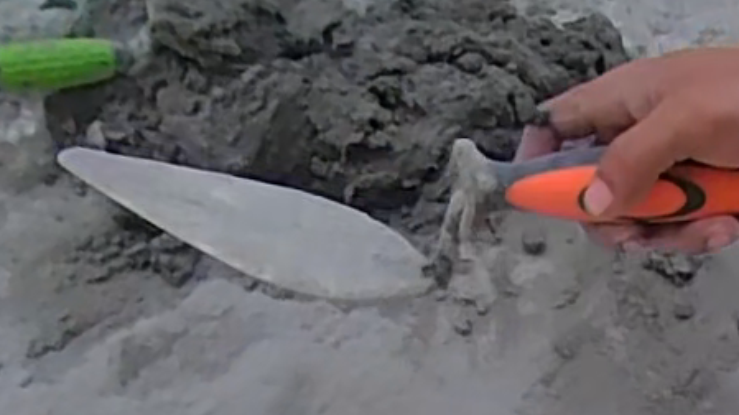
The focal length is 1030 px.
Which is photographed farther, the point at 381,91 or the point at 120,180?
the point at 381,91

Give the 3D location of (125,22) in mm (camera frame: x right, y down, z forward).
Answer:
(-166, -127, 718)

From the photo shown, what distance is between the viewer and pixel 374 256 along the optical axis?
44.9cm

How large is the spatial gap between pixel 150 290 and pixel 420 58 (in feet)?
0.754

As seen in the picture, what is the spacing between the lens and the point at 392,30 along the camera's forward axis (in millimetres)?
692

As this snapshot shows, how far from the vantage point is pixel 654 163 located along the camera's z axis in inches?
14.75

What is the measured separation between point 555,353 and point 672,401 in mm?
73

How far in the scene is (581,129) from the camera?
42.0cm

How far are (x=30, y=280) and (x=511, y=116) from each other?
32.7 cm

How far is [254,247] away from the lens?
0.428m

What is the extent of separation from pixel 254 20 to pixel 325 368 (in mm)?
234

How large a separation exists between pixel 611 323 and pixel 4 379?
0.364 metres

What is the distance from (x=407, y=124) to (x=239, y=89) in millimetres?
110

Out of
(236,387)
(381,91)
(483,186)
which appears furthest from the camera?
(381,91)

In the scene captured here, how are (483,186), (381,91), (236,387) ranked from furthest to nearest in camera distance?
(381,91) > (236,387) > (483,186)

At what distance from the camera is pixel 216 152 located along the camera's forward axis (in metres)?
0.661

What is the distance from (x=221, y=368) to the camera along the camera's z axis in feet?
2.034

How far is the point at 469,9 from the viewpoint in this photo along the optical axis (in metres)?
0.737

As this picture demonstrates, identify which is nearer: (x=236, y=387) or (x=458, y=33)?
(x=236, y=387)

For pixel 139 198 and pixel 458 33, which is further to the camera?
pixel 458 33

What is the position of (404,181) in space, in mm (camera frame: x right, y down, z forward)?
(23, -17, 668)

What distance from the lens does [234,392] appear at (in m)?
0.606

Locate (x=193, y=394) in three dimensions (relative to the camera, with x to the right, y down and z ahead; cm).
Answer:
(-10.3, 11.0, 61.2)
